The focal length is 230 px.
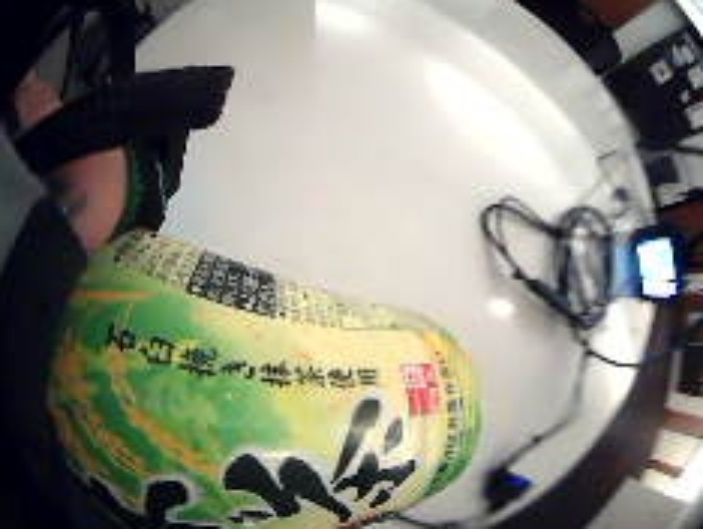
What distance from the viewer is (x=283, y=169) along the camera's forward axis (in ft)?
0.618

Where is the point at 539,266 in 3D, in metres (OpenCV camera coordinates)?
(0.218, 0.001, 0.210)

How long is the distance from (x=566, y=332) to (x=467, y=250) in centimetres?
19.5

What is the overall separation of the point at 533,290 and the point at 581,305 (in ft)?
0.360

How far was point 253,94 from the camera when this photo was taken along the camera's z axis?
0.192m

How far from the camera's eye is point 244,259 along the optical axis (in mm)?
179

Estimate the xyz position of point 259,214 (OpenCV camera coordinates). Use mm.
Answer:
(-77, -41, 183)

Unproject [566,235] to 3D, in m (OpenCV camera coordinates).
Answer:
(0.257, -0.036, 0.198)

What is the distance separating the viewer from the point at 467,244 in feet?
0.653

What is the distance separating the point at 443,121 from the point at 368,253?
6.73 inches

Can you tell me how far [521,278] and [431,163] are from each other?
0.145 meters

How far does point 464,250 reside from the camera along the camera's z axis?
0.651ft

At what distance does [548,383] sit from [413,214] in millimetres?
272

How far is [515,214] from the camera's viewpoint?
0.212 meters

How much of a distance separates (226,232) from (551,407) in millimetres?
424

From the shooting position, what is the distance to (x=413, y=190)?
19.7 centimetres

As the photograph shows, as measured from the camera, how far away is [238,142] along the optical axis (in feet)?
0.613

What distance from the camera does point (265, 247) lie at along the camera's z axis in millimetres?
181
